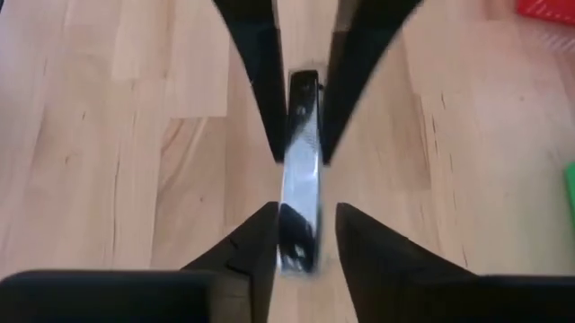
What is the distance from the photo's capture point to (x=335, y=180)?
0.20 m

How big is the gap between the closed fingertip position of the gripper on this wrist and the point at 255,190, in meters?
0.09

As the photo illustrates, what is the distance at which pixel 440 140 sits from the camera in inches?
8.07

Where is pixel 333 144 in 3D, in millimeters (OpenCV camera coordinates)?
(19, -7, 114)

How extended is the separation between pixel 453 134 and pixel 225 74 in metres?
0.17

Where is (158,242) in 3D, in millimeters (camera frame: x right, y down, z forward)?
(-81, 51, 186)

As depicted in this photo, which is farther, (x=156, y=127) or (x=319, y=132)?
(x=156, y=127)

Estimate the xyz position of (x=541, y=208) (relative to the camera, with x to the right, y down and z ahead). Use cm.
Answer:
(16.9, 3.0, 19.0)

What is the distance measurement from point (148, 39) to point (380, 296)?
248 mm

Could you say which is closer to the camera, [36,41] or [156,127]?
[156,127]

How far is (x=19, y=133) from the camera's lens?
0.21 m

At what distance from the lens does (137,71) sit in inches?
8.82

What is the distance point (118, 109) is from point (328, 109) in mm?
177

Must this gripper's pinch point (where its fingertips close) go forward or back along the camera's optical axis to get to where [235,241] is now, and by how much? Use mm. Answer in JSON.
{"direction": "back", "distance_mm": 37}

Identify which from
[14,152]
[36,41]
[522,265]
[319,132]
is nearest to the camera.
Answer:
[319,132]

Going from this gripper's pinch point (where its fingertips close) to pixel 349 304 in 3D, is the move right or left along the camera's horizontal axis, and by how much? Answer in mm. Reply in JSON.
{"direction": "right", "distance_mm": 28}

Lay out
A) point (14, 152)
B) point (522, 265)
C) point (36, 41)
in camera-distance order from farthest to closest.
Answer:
point (36, 41), point (14, 152), point (522, 265)

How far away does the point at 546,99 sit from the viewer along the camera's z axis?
21.4cm

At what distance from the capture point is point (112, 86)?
0.22 meters

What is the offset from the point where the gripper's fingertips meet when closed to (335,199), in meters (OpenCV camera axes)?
(0.023, 0.006, 0.084)

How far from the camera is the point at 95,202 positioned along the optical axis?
19.4 centimetres

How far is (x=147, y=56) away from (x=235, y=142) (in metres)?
0.10

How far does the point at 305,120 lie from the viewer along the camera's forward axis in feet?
0.38

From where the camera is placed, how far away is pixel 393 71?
8.75 inches

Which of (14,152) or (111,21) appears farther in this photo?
(111,21)

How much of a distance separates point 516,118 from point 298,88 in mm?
186

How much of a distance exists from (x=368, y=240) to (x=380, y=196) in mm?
126
